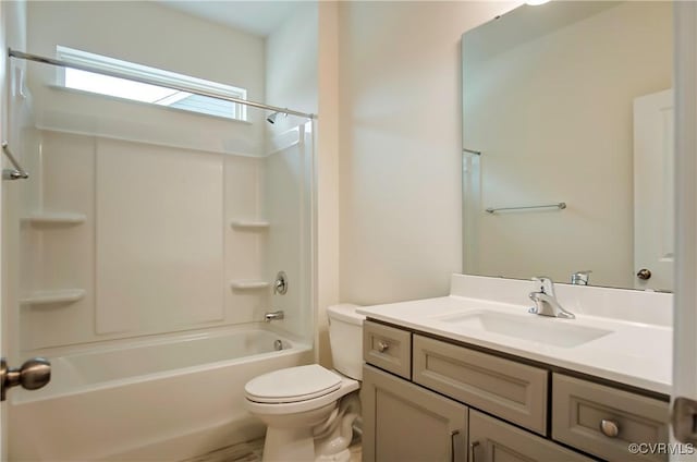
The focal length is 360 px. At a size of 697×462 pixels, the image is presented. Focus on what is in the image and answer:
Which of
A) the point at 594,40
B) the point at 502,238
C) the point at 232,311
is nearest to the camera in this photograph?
the point at 594,40

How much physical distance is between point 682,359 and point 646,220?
3.10 feet

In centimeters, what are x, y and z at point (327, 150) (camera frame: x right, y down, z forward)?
(-14, -51, 233)

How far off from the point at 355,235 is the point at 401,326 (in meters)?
1.06

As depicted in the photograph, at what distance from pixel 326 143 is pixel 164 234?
1.29 m

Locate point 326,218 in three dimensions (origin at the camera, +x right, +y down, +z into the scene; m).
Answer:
(-0.14, -0.08, 2.31)

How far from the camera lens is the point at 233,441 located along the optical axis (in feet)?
6.33

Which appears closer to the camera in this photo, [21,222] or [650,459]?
[650,459]

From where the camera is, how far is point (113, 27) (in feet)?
7.82

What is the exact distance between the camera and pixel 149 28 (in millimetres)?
2518

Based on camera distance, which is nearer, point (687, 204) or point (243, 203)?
point (687, 204)

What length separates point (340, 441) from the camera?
1.84m

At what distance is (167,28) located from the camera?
2584 mm

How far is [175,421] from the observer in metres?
1.79

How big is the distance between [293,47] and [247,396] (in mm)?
2258

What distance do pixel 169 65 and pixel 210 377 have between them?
2.14 m

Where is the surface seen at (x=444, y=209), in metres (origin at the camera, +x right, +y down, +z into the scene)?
(0.45, -0.10, 1.72)

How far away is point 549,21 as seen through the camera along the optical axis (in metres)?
1.37

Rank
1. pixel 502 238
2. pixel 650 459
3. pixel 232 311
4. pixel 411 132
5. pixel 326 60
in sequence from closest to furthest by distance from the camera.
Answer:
pixel 650 459 < pixel 502 238 < pixel 411 132 < pixel 326 60 < pixel 232 311

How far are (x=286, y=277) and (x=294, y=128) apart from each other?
1.04 metres

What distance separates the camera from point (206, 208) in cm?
269

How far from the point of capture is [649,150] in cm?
113

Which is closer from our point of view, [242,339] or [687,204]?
[687,204]
